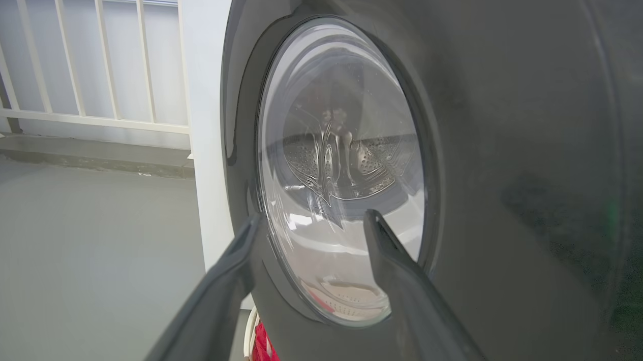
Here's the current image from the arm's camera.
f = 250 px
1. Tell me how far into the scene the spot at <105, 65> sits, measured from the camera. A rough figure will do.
About 40 in.
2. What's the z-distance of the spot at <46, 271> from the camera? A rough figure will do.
About 24 in.
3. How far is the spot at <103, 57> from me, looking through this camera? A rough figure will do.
About 39 in.
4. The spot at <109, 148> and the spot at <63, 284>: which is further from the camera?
The spot at <109, 148>.
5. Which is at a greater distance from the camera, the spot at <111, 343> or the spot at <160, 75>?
The spot at <160, 75>.
